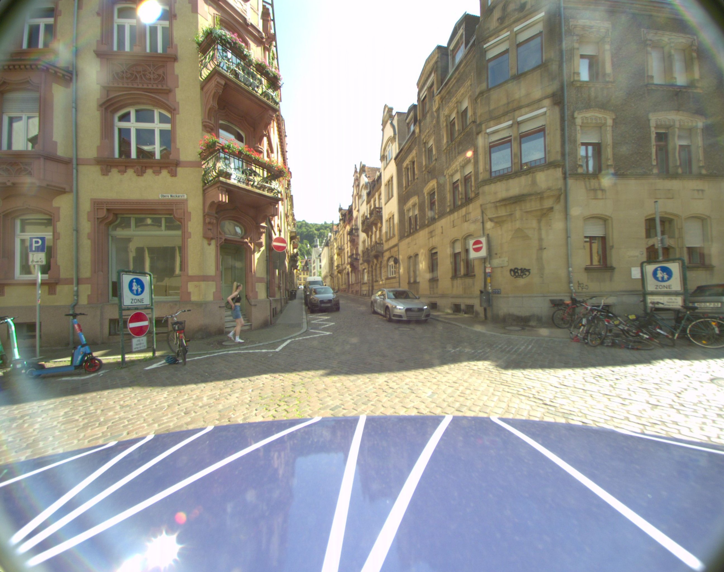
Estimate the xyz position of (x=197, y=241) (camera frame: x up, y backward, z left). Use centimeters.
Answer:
(150, -810, 530)

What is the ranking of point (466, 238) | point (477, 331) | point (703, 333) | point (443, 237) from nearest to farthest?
point (703, 333) → point (477, 331) → point (466, 238) → point (443, 237)

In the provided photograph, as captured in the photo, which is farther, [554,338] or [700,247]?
[700,247]

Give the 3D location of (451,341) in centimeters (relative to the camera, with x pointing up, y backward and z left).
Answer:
(-163, -779, -269)

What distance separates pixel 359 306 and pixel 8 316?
15464 millimetres

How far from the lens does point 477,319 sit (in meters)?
11.1

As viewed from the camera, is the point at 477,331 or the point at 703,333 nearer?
the point at 703,333

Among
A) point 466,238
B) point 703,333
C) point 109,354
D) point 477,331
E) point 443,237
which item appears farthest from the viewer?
point 443,237

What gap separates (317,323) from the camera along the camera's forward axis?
11.9m

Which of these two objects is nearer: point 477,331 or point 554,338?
point 554,338

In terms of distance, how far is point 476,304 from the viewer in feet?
36.9

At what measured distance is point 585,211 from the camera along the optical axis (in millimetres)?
9195

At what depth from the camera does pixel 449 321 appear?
11.6 m

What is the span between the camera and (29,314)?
756 cm

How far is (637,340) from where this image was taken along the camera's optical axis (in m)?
6.06

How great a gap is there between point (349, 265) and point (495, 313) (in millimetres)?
33912

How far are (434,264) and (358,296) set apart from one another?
16.2 m

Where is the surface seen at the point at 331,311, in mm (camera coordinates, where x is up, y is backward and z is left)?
(-1468, -16298, 2009)

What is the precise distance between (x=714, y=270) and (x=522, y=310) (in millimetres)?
7667

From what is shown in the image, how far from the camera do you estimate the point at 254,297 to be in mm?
9484

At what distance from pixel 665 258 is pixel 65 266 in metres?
20.8

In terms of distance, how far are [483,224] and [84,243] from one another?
13.9m

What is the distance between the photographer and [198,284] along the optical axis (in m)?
8.06
